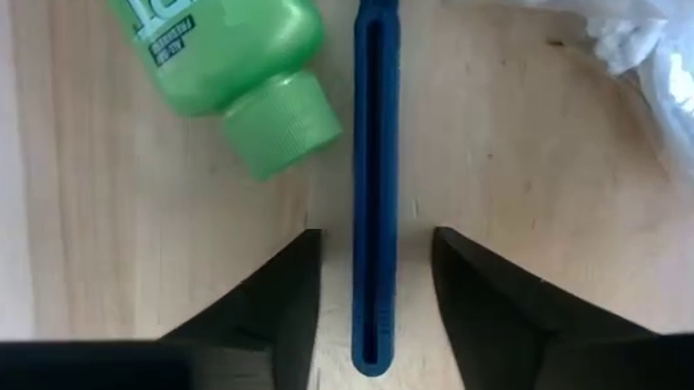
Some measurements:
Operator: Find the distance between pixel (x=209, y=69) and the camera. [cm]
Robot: 7.6 cm.
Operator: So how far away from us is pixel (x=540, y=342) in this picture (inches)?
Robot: 2.6 in.
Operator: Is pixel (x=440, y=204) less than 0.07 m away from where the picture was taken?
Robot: Nope.
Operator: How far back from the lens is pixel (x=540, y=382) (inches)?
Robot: 2.6 in.
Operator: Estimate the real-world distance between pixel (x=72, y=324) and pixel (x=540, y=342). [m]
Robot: 0.108 m.
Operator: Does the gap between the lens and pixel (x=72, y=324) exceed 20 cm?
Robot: Nope.
